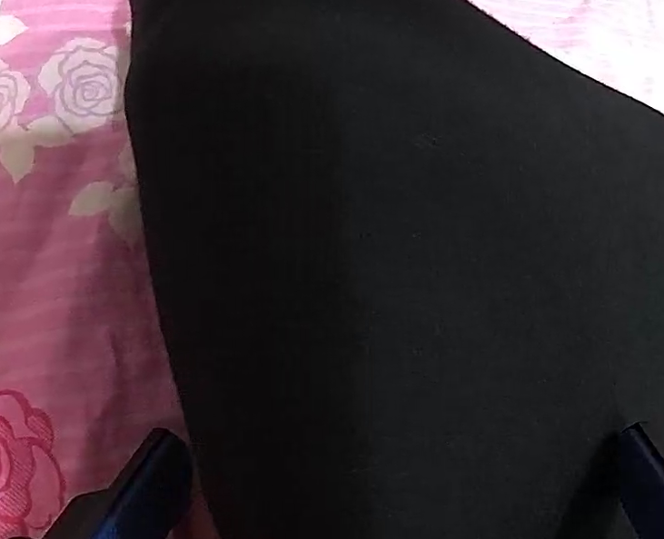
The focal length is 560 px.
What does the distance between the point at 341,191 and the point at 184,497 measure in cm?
7.1

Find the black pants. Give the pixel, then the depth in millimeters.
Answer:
(493,308), 112 millimeters

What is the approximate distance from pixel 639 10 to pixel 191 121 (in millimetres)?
242

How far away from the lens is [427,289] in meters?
0.106

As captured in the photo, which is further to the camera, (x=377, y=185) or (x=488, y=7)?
(x=488, y=7)

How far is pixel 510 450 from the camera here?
4.20 inches

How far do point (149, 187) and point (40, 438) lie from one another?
58 mm

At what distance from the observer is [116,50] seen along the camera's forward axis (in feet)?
0.432

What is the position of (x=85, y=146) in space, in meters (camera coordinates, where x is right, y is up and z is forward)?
(-0.059, 0.029, 0.124)

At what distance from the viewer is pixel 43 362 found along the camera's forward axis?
0.110 meters

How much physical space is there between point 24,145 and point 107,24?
40 millimetres

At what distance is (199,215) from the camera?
3.92 inches

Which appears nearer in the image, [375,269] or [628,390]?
[375,269]

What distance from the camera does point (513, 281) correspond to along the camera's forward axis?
116mm

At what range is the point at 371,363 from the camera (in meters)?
0.098

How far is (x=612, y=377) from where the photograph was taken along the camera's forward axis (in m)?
0.123

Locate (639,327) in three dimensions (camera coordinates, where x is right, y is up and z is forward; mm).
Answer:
(79, -15, 131)

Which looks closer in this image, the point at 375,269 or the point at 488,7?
the point at 375,269
